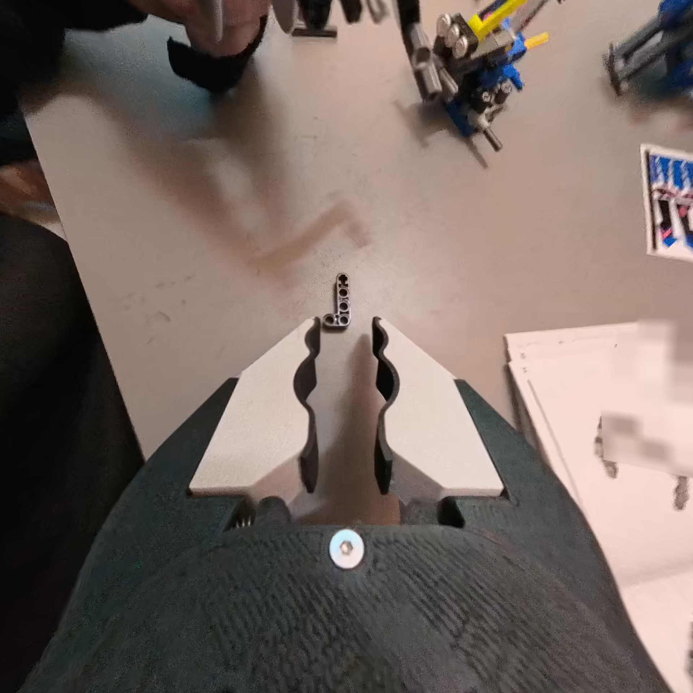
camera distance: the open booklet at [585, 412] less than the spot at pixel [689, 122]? Yep
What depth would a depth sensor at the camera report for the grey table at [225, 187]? That's 17.7 centimeters.
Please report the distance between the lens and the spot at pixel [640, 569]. About 14.1 centimeters.
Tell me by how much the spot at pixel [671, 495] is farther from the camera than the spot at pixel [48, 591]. Looks like 2.3 centimeters.
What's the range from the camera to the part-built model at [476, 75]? The camera is 17.6 centimeters from the part-built model at [476, 75].
